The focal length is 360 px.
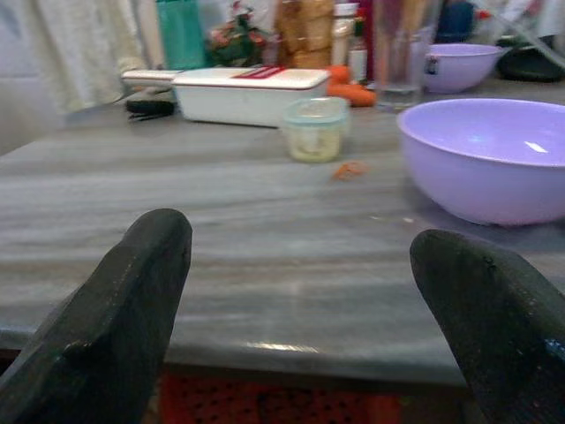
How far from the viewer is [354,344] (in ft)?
0.569

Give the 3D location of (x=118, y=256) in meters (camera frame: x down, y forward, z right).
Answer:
(0.009, 0.072, -0.033)

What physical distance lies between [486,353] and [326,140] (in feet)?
0.955

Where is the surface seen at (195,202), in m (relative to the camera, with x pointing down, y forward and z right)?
(-0.007, 0.303, -0.075)

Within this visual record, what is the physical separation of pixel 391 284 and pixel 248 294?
82mm

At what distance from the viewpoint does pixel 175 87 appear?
1.621 feet

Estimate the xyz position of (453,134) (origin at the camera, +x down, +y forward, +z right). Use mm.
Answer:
(-63, 296, 140)

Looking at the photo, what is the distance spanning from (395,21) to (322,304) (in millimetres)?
378

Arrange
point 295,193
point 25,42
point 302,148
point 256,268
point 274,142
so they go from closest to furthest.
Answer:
point 256,268
point 295,193
point 302,148
point 274,142
point 25,42

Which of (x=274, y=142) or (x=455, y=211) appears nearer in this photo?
(x=455, y=211)

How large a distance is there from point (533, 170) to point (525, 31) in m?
0.598

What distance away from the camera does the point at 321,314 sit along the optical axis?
19.0cm

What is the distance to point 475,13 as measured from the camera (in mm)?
620

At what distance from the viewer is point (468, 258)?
79 mm

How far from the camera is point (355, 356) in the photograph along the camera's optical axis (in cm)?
16.9

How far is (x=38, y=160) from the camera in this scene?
0.417 meters

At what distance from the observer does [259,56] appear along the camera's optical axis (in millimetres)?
628

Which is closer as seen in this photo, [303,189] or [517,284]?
[517,284]

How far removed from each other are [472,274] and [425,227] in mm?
186

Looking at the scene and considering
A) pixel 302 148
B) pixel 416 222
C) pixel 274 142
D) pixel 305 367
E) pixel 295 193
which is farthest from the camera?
pixel 274 142

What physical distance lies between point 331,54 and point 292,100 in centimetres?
28.0

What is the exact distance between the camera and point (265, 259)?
0.233 metres
